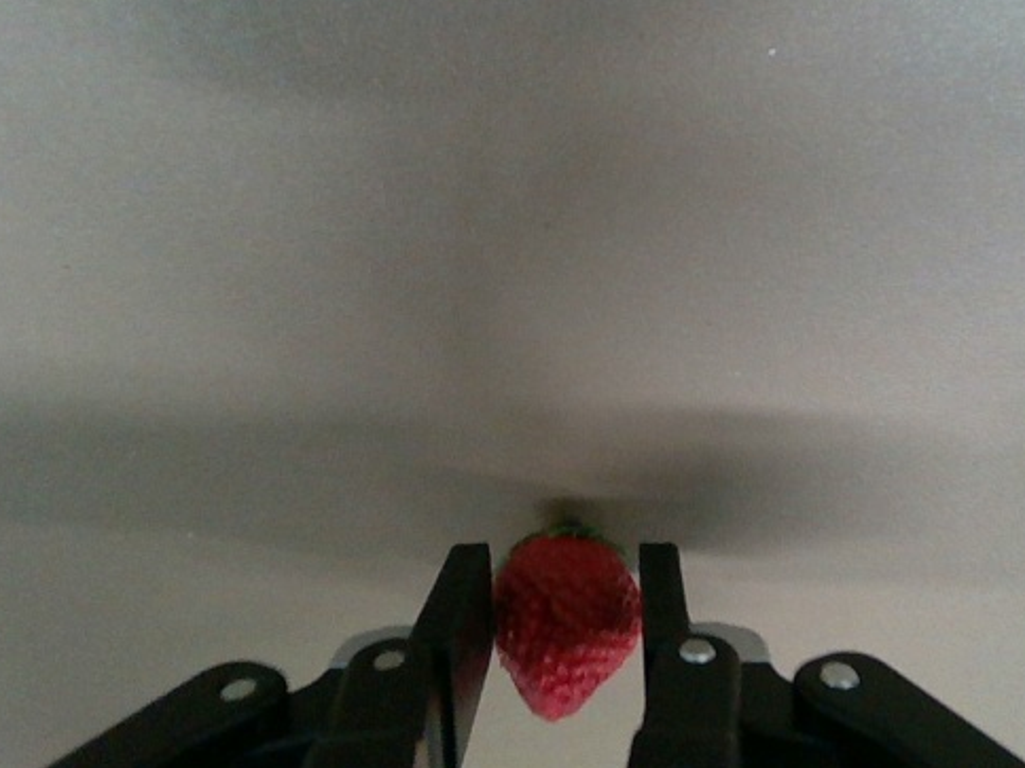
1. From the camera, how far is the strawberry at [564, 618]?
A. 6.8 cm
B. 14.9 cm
B
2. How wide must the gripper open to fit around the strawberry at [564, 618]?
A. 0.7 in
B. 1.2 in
B
